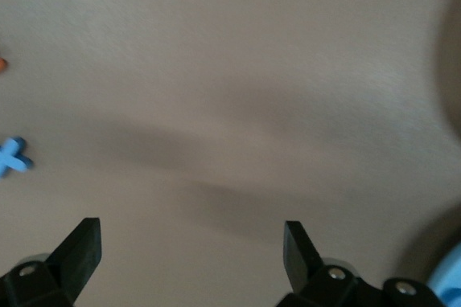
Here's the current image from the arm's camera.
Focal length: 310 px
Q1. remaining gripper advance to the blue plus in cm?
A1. 7.0 cm

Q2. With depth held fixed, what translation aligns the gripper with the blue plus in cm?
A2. Left: 14.4 cm / up: 2.6 cm

